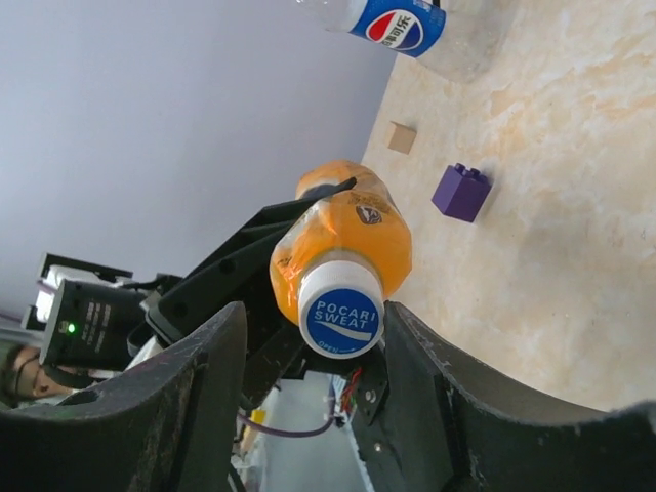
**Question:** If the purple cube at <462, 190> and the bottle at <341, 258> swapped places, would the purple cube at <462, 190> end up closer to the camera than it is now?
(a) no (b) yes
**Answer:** (b) yes

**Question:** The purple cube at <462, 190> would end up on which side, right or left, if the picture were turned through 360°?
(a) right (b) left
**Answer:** (a) right

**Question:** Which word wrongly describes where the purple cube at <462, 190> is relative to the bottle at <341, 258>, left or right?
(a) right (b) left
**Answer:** (b) left

